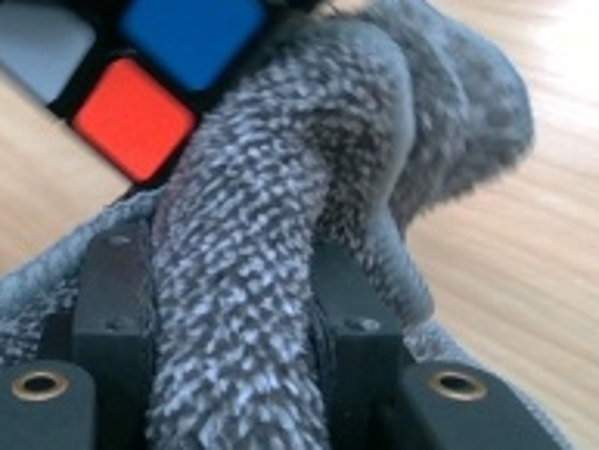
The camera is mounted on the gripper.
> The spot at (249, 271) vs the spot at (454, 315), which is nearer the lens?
The spot at (249, 271)
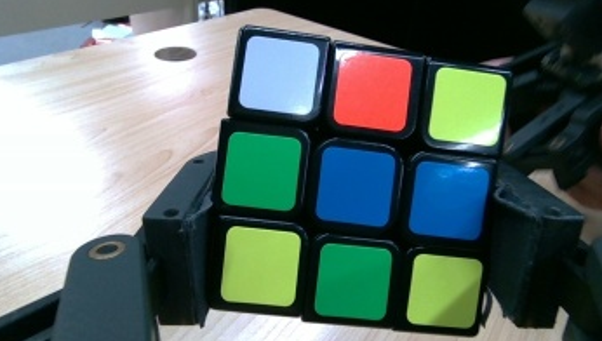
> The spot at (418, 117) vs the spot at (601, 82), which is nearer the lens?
The spot at (418, 117)
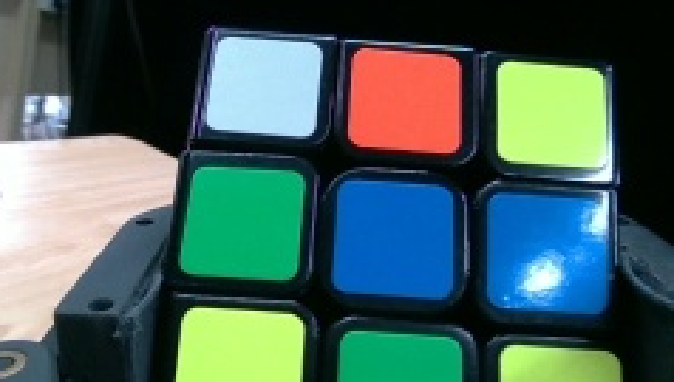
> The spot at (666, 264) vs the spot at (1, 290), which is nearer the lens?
The spot at (666, 264)
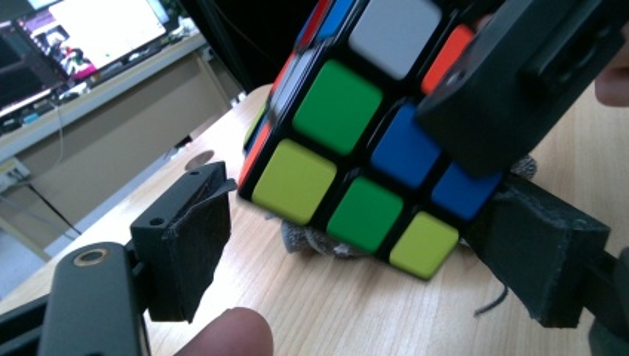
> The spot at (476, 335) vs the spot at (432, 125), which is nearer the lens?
The spot at (432, 125)
